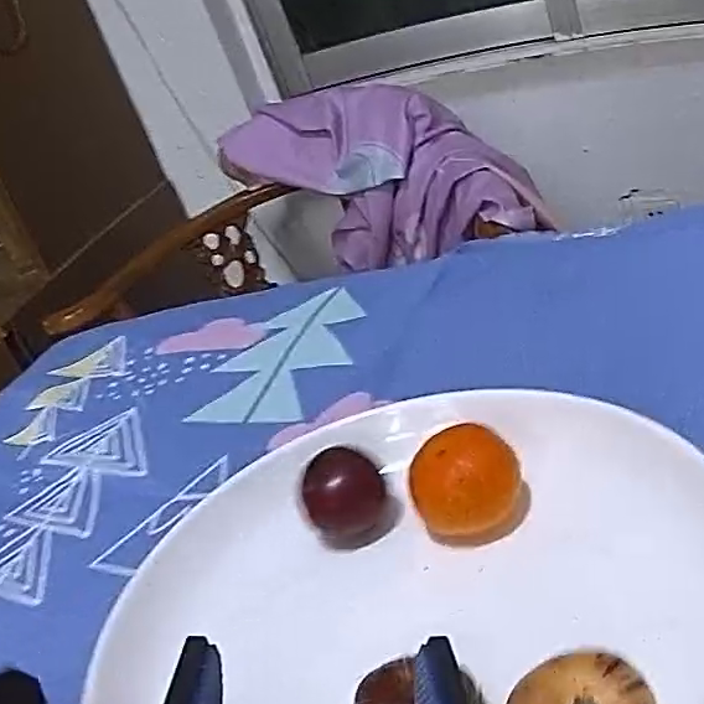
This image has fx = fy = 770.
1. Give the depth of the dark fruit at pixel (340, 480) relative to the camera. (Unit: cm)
About 32.1cm.
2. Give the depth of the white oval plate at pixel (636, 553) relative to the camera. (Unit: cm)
About 27.8cm.
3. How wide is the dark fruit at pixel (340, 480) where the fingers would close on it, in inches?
About 1.6in.
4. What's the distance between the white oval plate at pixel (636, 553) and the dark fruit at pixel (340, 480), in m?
About 0.125m.
